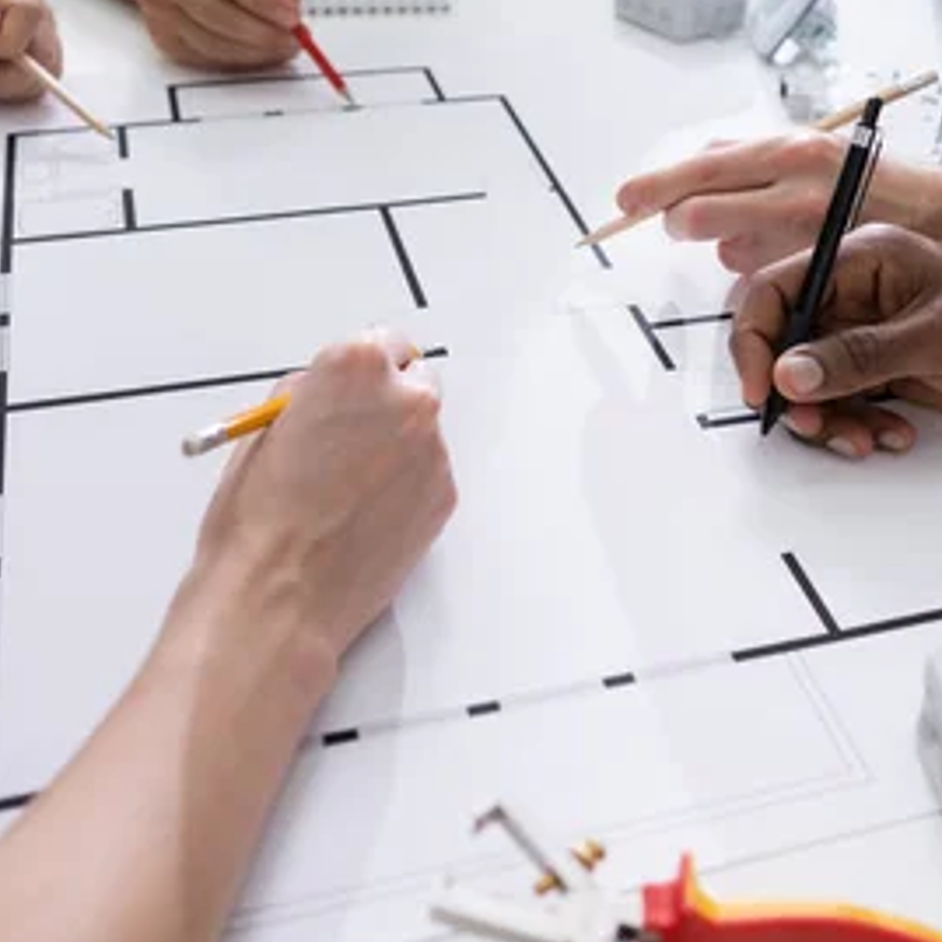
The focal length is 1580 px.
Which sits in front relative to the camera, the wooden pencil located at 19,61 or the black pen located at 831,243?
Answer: The black pen
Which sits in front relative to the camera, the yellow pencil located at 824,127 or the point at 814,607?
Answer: The point at 814,607
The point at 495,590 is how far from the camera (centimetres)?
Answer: 50.9cm
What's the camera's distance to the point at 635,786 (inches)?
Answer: 17.7in
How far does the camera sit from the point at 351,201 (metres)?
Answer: 0.701m
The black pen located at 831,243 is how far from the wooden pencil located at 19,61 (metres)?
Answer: 0.419m
